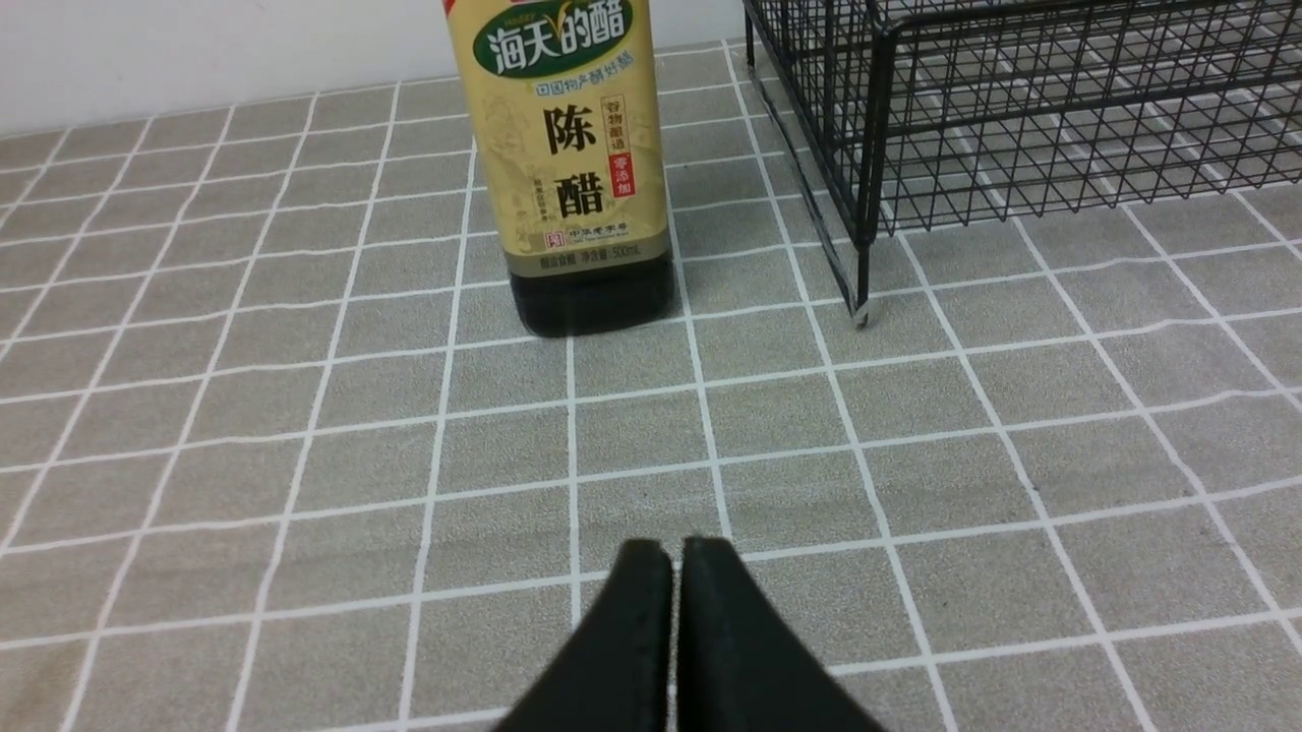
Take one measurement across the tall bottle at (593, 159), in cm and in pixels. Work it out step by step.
Physical size ≈ 6.3 cm
Edges: (484, 171), (661, 153)
Size in pixels = sqrt((661 - 484)^2 + (171 - 153)^2) = 178 px
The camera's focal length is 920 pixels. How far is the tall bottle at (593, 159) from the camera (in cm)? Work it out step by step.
Distance = focal length * physical size / size in pixels = 920 * 6.3 / 178 = 32.6 cm
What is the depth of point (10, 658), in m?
0.275
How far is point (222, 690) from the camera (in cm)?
26.2
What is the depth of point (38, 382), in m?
0.369
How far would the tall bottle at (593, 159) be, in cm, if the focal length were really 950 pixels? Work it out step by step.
Distance = focal length * physical size / size in pixels = 950 * 6.3 / 178 = 33.6 cm
